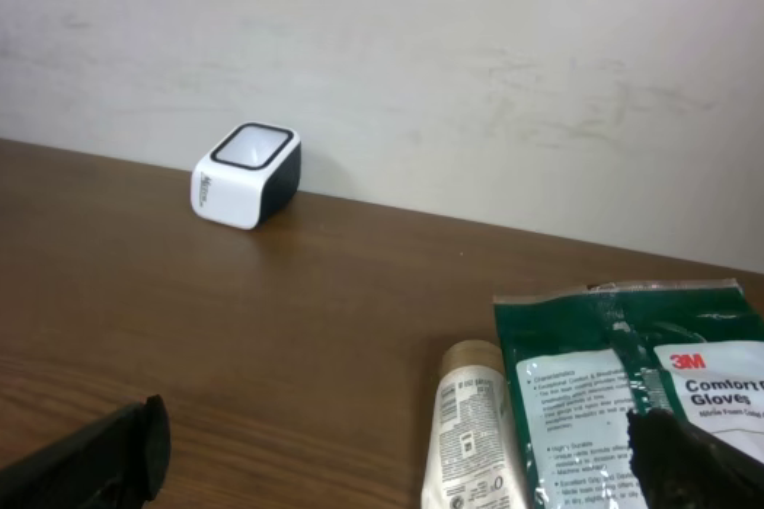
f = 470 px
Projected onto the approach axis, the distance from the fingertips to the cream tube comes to 10.4 cm.
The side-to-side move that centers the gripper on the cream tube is 4.2 cm to the right.
